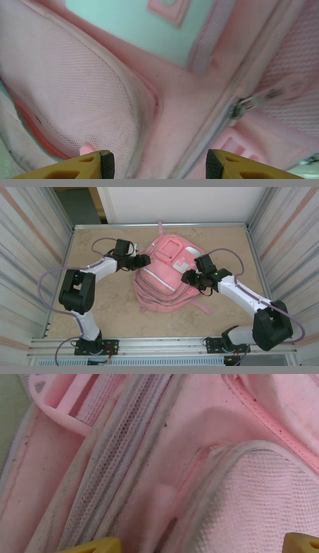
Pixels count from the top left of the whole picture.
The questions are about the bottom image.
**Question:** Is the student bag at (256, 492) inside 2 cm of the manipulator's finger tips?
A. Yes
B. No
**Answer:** B.

